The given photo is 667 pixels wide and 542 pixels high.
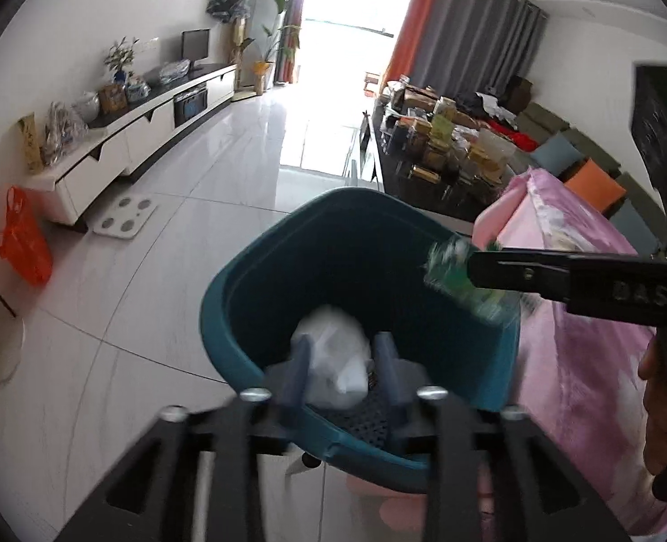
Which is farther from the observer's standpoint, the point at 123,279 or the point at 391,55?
the point at 391,55

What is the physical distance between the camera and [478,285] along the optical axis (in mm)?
103

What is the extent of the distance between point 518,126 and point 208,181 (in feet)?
9.253

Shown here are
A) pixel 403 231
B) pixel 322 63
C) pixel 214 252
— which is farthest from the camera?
pixel 322 63

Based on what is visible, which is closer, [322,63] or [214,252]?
[214,252]

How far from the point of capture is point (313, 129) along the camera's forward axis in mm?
2000

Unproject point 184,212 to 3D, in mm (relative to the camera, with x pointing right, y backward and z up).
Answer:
(-680, -1103, 264)

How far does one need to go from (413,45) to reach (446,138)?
2.642 meters

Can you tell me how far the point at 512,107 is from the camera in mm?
2362

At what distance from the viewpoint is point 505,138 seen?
1793 millimetres

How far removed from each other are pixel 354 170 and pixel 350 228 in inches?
60.25

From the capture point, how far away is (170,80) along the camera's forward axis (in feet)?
4.362

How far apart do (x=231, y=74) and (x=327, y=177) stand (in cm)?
165.3

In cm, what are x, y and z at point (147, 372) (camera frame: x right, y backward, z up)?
(-55.4, -63.7, -30.0)

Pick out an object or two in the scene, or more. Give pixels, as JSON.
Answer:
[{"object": "cushioned sofa", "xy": [583, 160]}]

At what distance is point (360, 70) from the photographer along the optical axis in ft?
9.758

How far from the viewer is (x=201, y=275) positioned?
91.0 cm

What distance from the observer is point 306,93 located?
9.187ft
